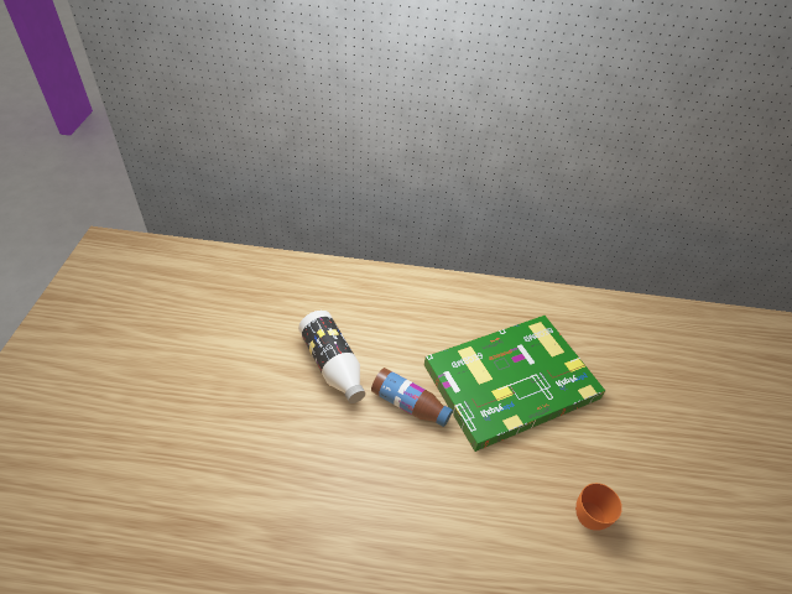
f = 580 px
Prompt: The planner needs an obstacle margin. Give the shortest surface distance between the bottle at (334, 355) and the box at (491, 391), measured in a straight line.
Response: 4.3 in

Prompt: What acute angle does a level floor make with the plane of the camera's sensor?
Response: 42 degrees

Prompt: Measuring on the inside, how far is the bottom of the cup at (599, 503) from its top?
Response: 1.8 in

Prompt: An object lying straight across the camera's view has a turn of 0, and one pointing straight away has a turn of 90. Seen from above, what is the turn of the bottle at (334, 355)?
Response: 61 degrees

